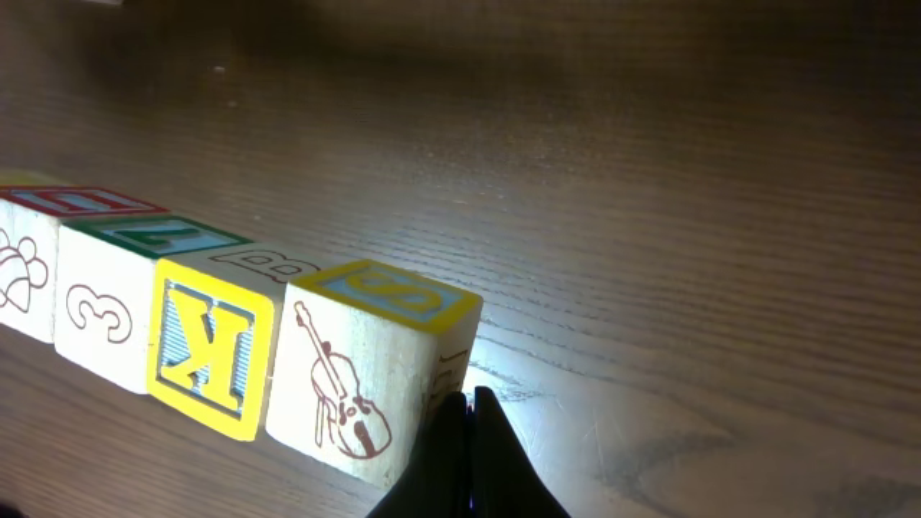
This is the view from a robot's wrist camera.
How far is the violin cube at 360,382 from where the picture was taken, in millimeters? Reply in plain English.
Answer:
Measured from the camera, the violin cube at 360,382 is 80 millimeters away.
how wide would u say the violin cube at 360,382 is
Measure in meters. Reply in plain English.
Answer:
The true width of the violin cube at 360,382 is 0.032 meters.
